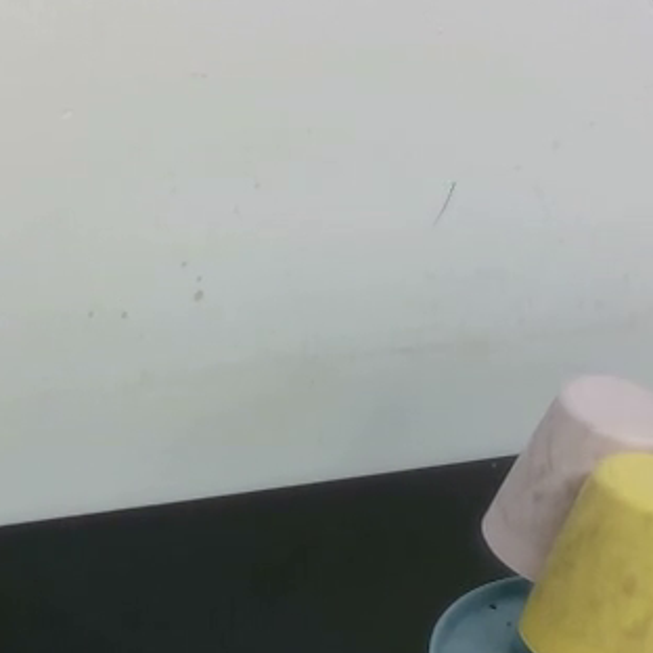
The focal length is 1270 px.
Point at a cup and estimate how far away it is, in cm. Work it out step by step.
Position in the image: (599, 417)
Endpoints: (486, 538), (651, 393)
Apparent size = √((651 − 486)² + (538 − 393)²) = 220 px
Real size ≈ 10.1 cm
Distance from the camera = focal length × real size / apparent size = 1270 × 10.1 / 220 = 58.3 cm
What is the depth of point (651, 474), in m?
0.531
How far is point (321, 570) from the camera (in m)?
0.701
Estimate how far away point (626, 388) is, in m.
0.607
